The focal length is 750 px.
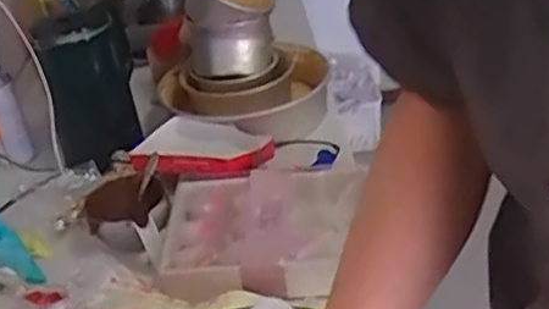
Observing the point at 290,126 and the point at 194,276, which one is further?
the point at 290,126

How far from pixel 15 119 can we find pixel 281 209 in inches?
24.36

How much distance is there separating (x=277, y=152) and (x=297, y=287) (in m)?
0.34

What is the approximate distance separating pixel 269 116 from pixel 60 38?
36.5 cm

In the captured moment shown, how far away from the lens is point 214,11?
136.5 cm

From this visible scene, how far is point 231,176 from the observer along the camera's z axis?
1.13 meters

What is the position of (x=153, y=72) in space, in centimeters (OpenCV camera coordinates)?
(-26.1, -17.6, 160.5)

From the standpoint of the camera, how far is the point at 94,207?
41.38 inches

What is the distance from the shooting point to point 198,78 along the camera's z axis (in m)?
1.42

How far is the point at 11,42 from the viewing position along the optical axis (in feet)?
4.56

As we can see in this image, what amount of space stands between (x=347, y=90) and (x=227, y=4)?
4.706 feet

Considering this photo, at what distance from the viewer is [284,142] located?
1.22 metres

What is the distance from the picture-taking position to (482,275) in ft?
2.13

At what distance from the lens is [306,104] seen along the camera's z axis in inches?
52.65

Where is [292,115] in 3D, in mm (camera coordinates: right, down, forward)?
(31, -69, 1315)

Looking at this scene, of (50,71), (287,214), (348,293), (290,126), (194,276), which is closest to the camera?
(348,293)

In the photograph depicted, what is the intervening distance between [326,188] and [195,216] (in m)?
0.19

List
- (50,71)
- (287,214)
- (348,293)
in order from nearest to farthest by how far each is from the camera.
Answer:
(348,293), (287,214), (50,71)

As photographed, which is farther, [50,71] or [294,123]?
[294,123]

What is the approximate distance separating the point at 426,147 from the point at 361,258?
0.257ft

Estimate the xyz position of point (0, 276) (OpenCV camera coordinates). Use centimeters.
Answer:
(-38.4, 17.1, 104.9)

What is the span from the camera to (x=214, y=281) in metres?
0.91

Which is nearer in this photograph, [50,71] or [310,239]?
[310,239]
